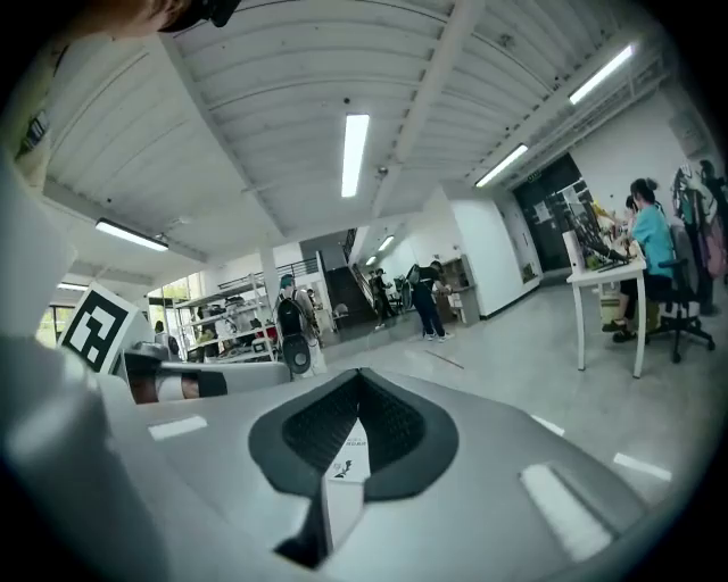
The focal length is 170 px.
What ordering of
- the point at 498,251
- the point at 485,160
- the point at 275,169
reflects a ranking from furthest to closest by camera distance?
the point at 498,251 > the point at 485,160 > the point at 275,169

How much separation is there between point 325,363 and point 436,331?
2.132m

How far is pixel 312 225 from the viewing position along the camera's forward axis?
3.446 metres

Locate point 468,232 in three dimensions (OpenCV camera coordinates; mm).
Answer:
(2024, -984, 2854)

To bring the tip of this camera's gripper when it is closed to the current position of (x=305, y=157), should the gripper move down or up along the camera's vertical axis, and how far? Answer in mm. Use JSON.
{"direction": "up", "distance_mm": 1593}

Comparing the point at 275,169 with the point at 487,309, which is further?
the point at 487,309

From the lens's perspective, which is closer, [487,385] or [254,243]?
[487,385]

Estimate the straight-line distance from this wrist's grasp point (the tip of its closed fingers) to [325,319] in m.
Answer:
5.265

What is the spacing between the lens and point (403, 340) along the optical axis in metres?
3.272

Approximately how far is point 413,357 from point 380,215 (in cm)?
288.3

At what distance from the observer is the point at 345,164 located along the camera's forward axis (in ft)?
5.194

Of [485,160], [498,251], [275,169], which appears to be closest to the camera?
[275,169]

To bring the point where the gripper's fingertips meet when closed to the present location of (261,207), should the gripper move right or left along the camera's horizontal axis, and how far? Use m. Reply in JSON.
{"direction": "left", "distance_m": 1.410}

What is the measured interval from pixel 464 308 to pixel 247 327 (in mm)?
3918

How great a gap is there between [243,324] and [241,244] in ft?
5.531

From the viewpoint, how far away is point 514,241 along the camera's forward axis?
3168 mm

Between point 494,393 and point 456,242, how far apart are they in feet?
8.783

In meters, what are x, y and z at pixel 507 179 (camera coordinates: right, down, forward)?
(3.428, -2.460, 2.885)

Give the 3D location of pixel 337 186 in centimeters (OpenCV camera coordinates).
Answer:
(-36.3, -155.8, 251.5)

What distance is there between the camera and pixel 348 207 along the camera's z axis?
10.584 feet

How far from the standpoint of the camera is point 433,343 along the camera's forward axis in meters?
2.587

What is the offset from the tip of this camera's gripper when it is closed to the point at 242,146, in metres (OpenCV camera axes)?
(-1.197, -1.481, 1.166)

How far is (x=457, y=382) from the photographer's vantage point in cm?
142.4

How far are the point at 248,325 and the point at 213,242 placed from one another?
1.785m

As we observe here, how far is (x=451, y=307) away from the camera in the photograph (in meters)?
3.246

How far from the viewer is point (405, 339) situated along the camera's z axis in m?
3.317

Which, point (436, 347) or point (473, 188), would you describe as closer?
point (436, 347)
